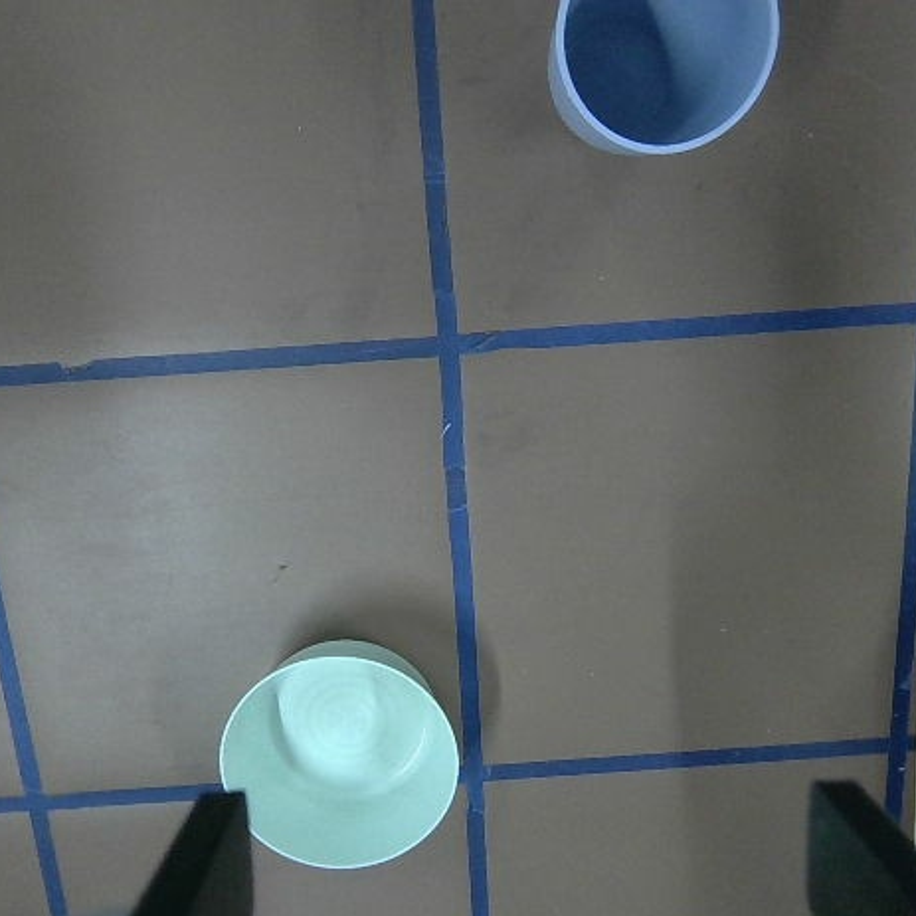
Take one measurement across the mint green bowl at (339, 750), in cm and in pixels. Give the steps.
Actual size ≈ 11.3 cm
Edges: (283, 666), (397, 853)
Size in the image = √((397 - 283)² + (853 - 666)²) = 219 px
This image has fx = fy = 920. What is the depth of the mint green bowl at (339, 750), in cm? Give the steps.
Depth = focal length · actual size / size in the image = 920 · 11.3 / 219 = 47.5 cm
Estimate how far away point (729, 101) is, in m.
0.343
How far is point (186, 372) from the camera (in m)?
0.449
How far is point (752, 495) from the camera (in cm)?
47.0
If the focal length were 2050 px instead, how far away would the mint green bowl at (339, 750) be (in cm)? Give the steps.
Depth = focal length · actual size / size in the image = 2050 · 11.3 / 219 = 105.8 cm
